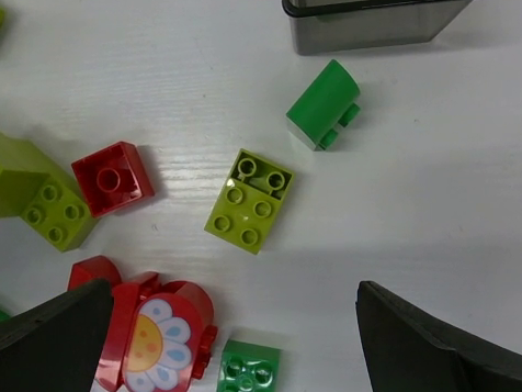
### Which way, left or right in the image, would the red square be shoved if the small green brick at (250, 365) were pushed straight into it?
left

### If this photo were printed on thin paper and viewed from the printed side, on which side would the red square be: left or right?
left

